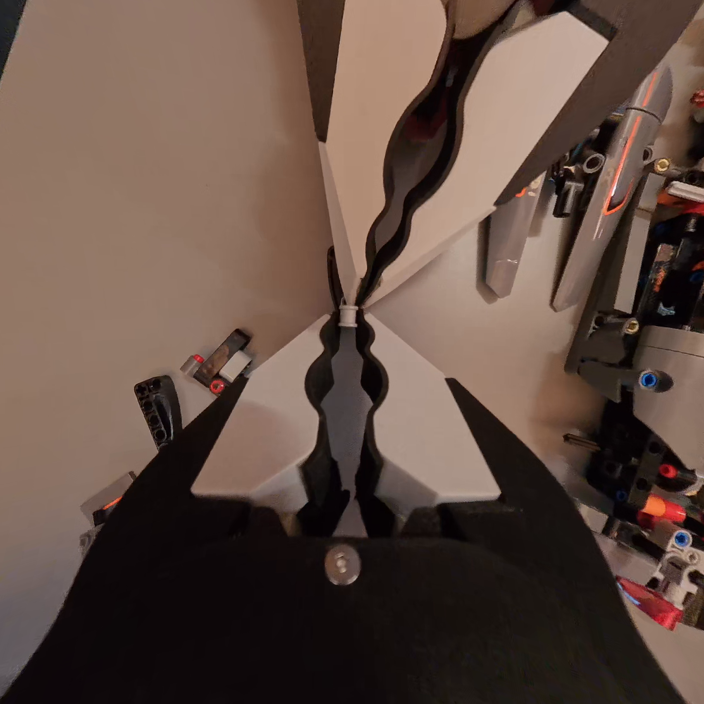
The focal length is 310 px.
Prompt: Please tell me the depth of pixel (167,260) as seen from the camera.
1) 5 centimeters
2) 8 centimeters
3) 2 centimeters
4) 16 centimeters
Response: 4

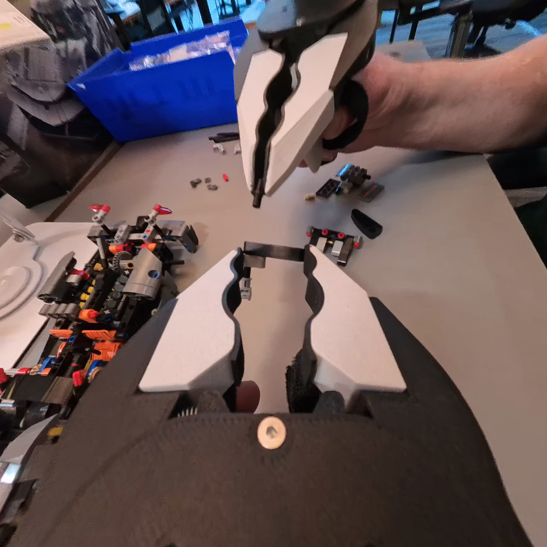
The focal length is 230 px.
Prompt: Please tell me the depth of pixel (428,46) as seen from the camera.
1) 218 centimeters
2) 348 centimeters
Response: 1

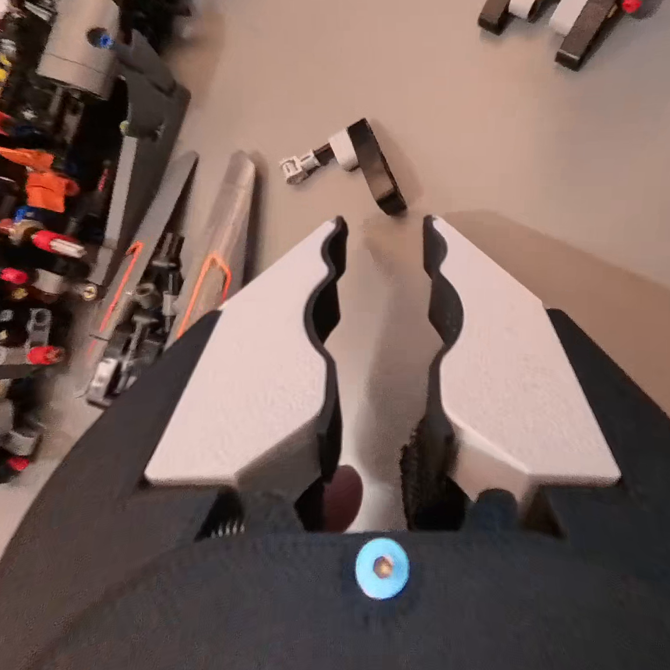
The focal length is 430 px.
Prompt: Please tell me the depth of pixel (347,108) as seen from the camera.
1) 16 centimeters
2) 12 centimeters
3) 23 centimeters
Response: 1

